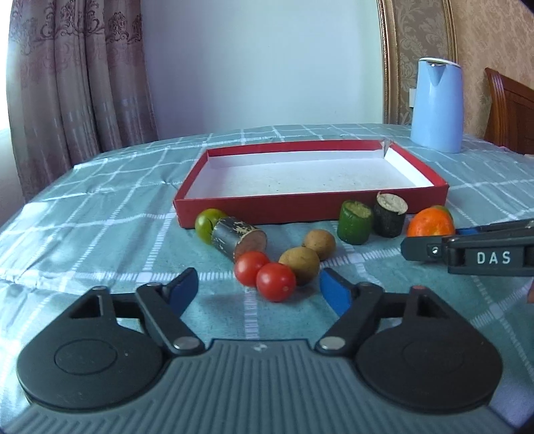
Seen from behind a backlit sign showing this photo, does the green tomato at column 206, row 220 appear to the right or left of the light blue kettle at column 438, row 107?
Right.

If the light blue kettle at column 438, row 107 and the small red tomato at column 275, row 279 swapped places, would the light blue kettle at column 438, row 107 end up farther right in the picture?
No.

